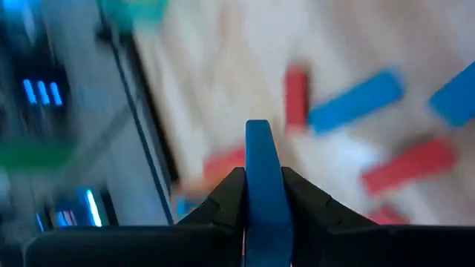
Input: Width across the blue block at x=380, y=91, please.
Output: about 28 millimetres
